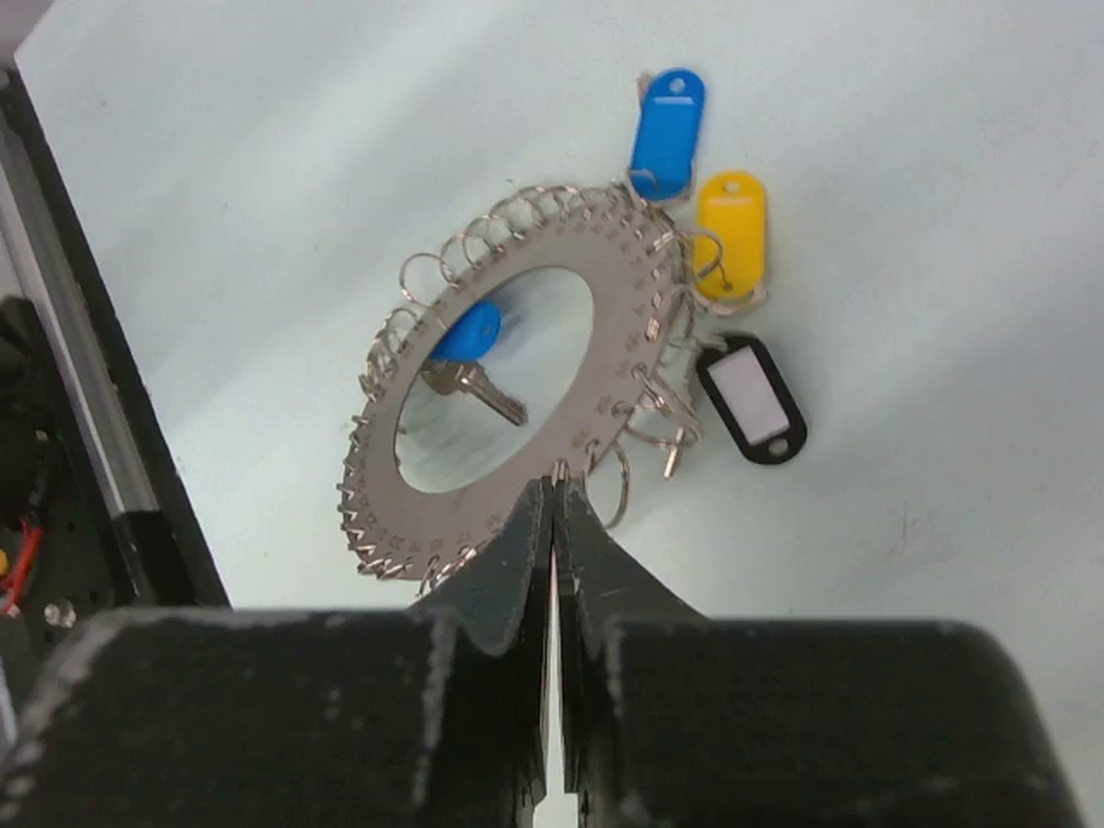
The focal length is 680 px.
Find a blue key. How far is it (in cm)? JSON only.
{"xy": [661, 168], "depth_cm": 23.9}
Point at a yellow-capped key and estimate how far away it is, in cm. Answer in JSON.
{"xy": [733, 197], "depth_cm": 22.7}
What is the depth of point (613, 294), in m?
0.195
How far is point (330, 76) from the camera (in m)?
0.312
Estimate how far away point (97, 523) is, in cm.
33.8
